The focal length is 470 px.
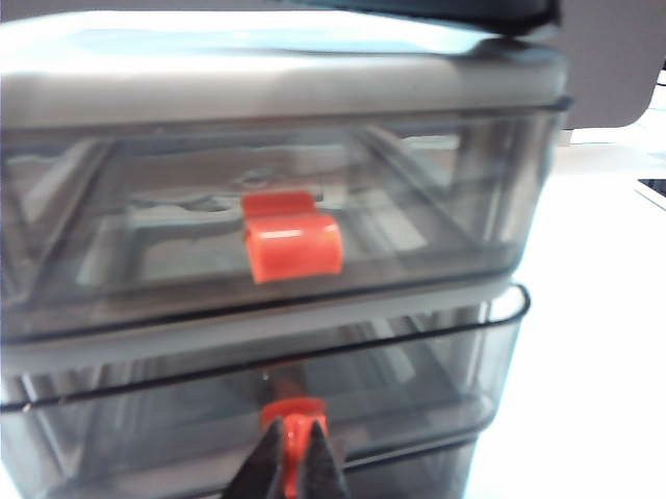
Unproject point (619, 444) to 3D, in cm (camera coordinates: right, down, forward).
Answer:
(11.6, 8.1, 19.8)

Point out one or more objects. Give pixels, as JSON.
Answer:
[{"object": "drawer", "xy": [258, 403]}]

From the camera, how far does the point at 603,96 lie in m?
0.56

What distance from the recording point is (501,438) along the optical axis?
0.20 m

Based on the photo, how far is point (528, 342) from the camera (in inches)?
10.15

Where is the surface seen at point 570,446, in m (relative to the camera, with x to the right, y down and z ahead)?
(0.095, 0.082, 0.198)

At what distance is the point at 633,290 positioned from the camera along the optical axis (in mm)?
305

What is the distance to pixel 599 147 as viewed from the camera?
0.60 m

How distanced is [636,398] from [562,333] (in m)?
0.05

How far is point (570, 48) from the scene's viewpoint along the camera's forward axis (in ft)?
1.71

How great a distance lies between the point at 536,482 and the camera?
0.18 meters

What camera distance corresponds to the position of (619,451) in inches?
7.67

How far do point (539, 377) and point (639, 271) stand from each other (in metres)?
0.15

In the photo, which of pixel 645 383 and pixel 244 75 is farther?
pixel 645 383

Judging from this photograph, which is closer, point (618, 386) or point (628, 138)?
point (618, 386)

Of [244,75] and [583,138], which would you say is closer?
[244,75]

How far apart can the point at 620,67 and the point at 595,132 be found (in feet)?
0.31

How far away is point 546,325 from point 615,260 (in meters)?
0.11
